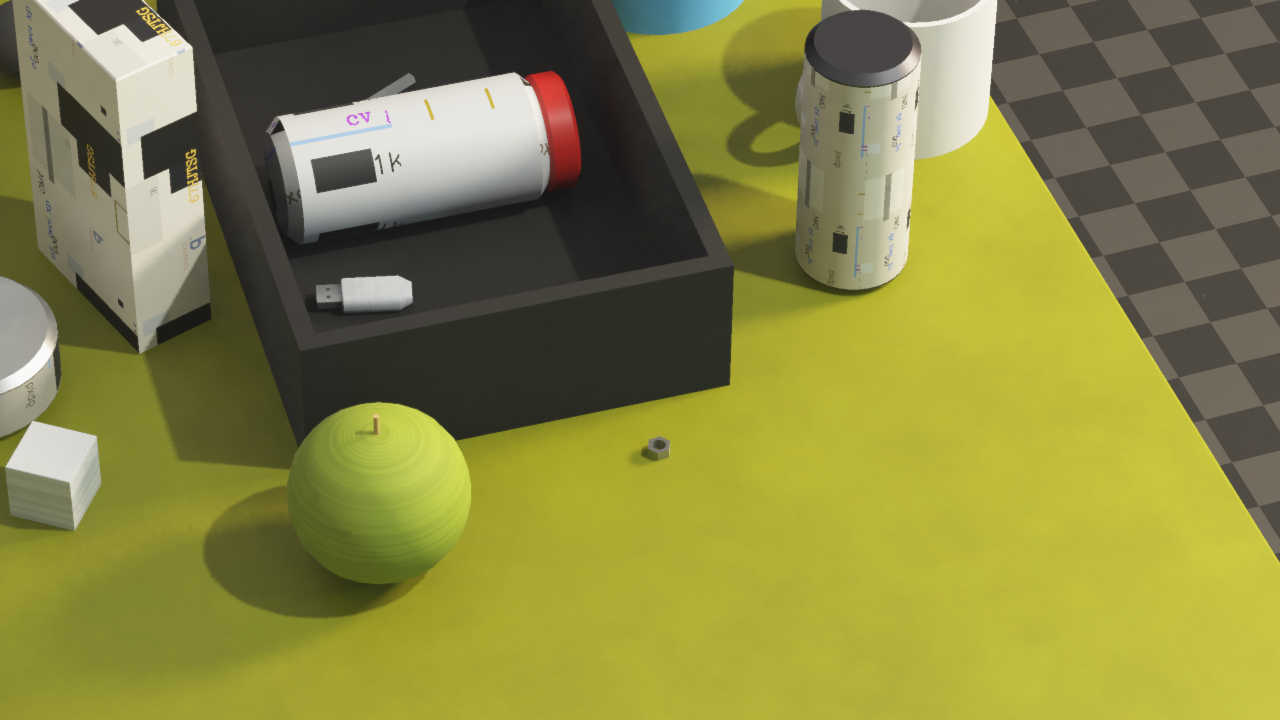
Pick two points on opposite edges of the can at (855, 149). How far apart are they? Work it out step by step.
Actual size ~ 5.2 cm
Edges: (800, 147), (914, 153)
Size in the image = sqrt((914 - 800)**2 + (153 - 147)**2) = 114 px
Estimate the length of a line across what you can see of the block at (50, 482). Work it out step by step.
Actual size ~ 4.3 cm
Edges: (41, 522), (64, 428)
Size in the image = sqrt((64 - 41)**2 + (522 - 428)**2) = 97 px
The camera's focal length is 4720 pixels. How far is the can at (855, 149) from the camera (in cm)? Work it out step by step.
Depth = focal length * actual size / size in the image = 4720 * 5.2 / 114 = 215.3 cm
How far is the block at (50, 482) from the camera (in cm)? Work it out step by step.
Depth = focal length * actual size / size in the image = 4720 * 4.3 / 97 = 209.2 cm
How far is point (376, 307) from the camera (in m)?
2.190
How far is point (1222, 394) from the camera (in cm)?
324.9
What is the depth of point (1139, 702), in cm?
202.9
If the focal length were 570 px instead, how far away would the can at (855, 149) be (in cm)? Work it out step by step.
Depth = focal length * actual size / size in the image = 570 * 5.2 / 114 = 26.0 cm
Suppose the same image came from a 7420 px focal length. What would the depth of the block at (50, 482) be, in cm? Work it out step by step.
Depth = focal length * actual size / size in the image = 7420 * 4.3 / 97 = 328.9 cm
